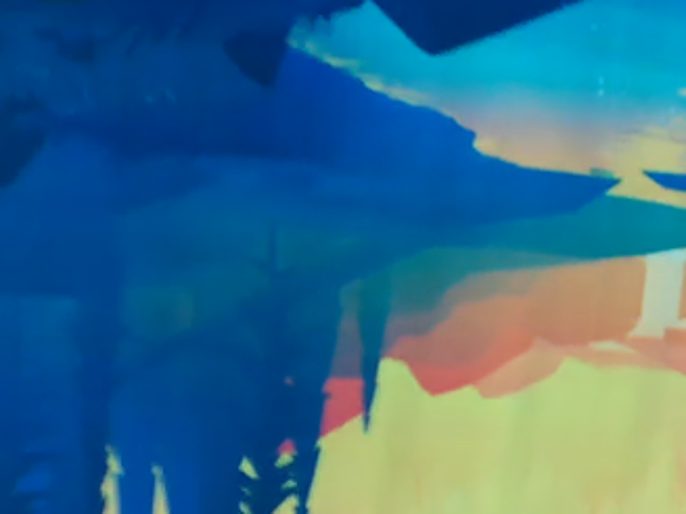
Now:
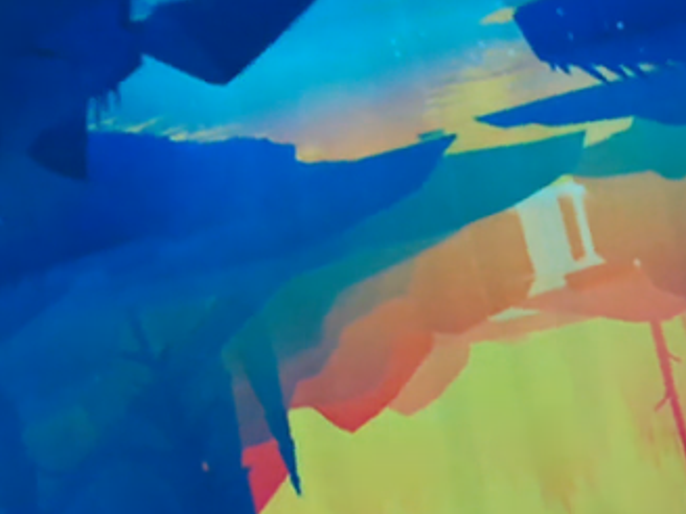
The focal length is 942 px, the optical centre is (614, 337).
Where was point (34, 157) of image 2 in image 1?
[226, 49]
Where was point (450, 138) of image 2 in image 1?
[616, 181]
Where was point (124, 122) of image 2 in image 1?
[325, 51]
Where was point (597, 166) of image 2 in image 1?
out of view
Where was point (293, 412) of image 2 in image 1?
[387, 361]
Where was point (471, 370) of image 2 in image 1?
[556, 380]
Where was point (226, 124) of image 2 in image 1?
[420, 91]
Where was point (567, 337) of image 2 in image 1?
[648, 381]
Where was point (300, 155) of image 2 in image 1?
[477, 144]
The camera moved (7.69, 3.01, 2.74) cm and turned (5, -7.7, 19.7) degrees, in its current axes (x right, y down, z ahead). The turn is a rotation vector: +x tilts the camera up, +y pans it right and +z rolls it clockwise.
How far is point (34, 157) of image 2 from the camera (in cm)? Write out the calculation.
In image 1: (226, 49)
Lens distortion: small
With the camera's turn undone = (226, 49) rotated by (-5, 7.7, -19.7) degrees = (315, 263)
Disparity in x = 315 − 34 = 281 px
Pixels from centre = 315 − 614 = -299 px
Depth = (focal length × move right − pixels from centre × move ahead) / disparity = (942 × 7.69 − (-299) × 2.74) / 281 = (7243.98 − (-819.26)) / 281 = 8063.24 / 281 = 28.7 cm
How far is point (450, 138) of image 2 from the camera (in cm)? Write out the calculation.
In image 1: (616, 181)
Lens distortion: small
With the camera's turn undone = (616, 181) rotated by (-5, 7.7, -19.7) degrees = (702, 249)
Disparity in x = 702 − 450 = 252 px
Pixels from centre = 702 − 614 = 88 px
Depth = (focal length × move right − pixels from centre × move ahead) / disparity = (942 × 7.69 − 88 × 2.74) / 252 = (7243.98 − 241.12) / 252 = 7002.86 / 252 = 27.8 cm
